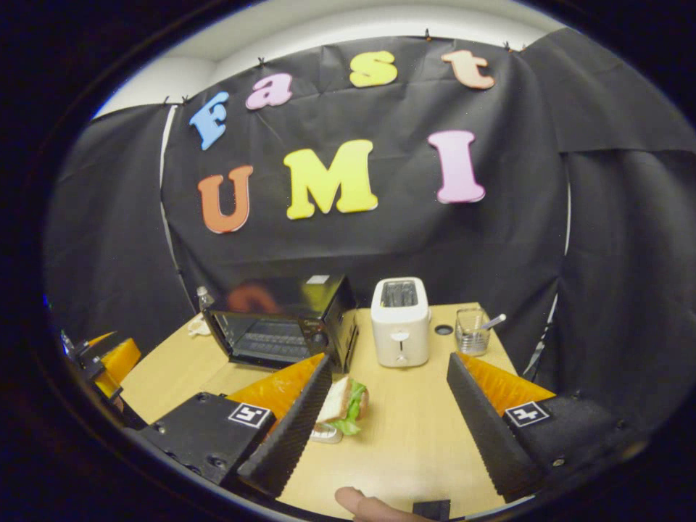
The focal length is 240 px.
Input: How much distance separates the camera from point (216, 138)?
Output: 835 mm
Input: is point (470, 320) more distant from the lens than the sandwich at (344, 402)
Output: Yes
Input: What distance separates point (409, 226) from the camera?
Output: 837 mm
